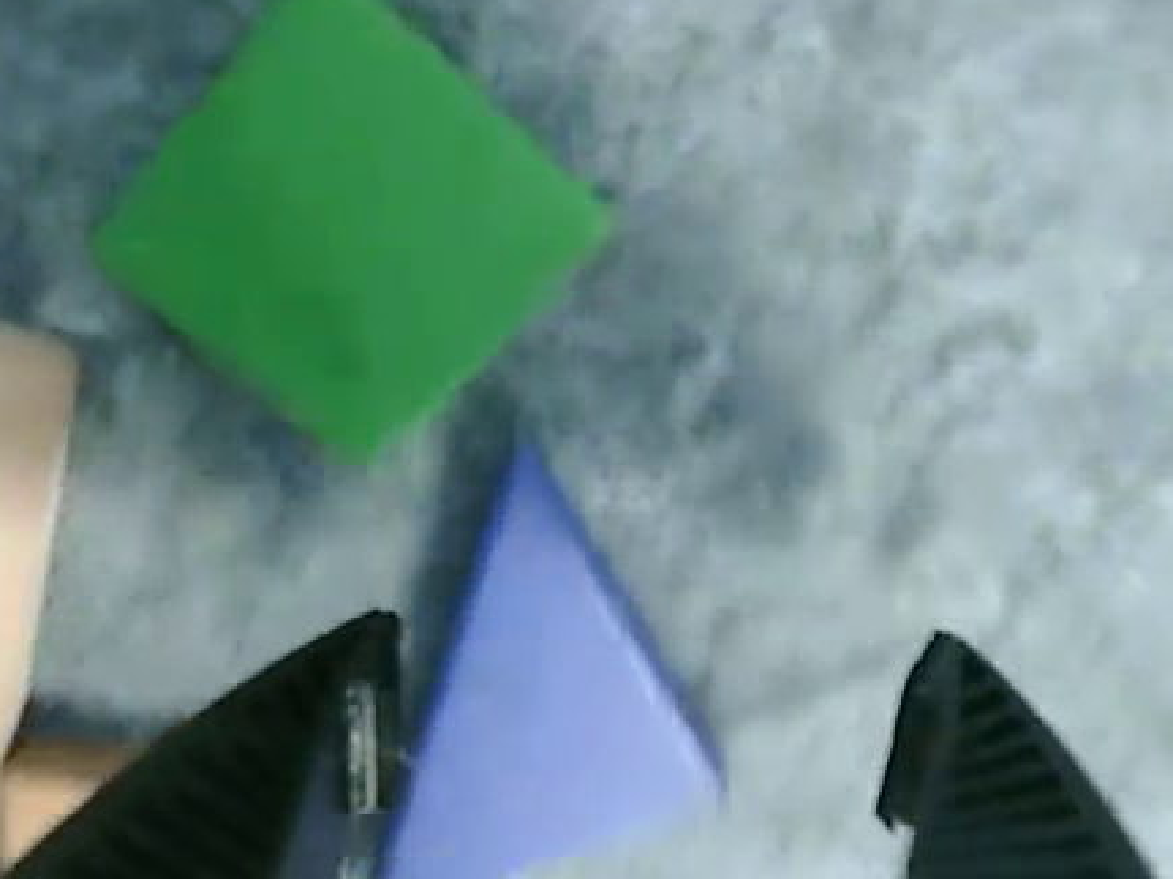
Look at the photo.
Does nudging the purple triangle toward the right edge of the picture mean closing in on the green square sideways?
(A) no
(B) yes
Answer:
A
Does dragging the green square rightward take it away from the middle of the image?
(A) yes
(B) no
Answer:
B
